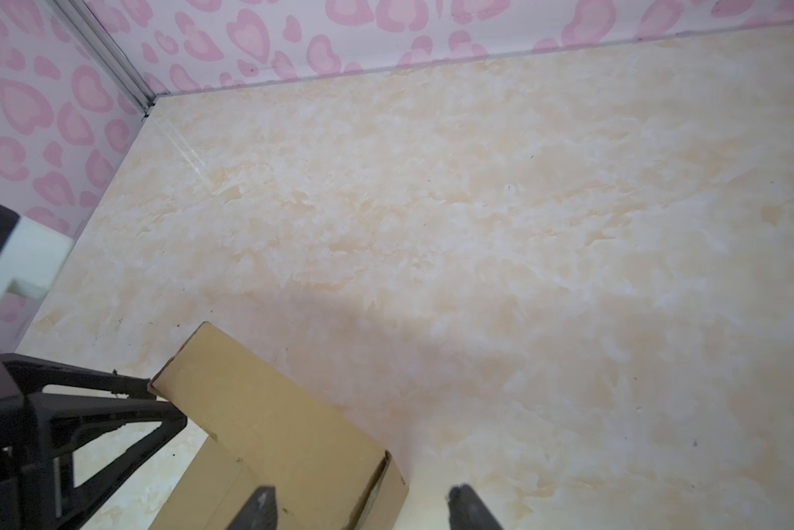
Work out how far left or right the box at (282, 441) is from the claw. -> 4.0 cm to the left, more or less.
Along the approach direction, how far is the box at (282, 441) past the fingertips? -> I'd say 7.7 cm.
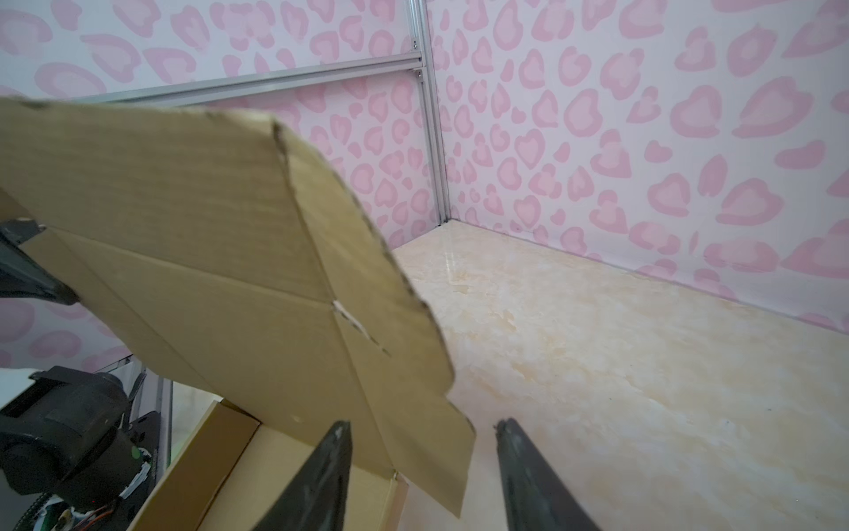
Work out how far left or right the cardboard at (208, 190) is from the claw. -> 4.9 cm to the left, more or less.
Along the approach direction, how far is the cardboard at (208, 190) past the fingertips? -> I'd say 0.9 cm.
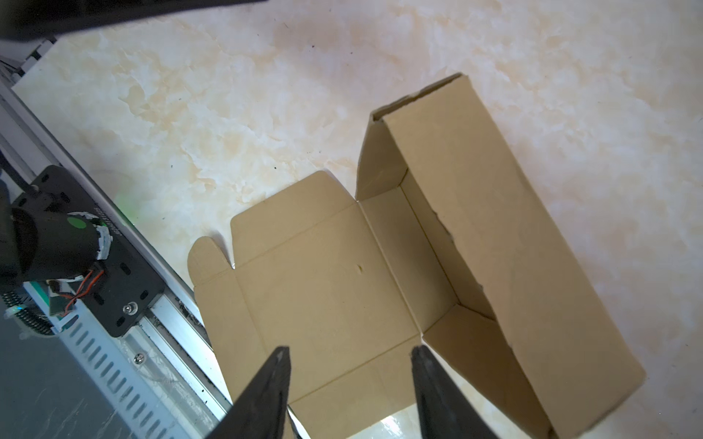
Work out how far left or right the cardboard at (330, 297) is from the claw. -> 1.7 cm to the left, more or less.
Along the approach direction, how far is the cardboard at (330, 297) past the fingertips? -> I'd say 13.4 cm.
